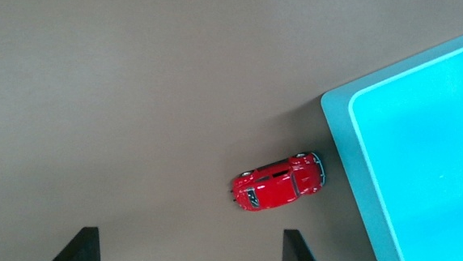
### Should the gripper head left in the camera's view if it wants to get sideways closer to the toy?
No

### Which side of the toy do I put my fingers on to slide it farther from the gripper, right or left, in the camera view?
Left

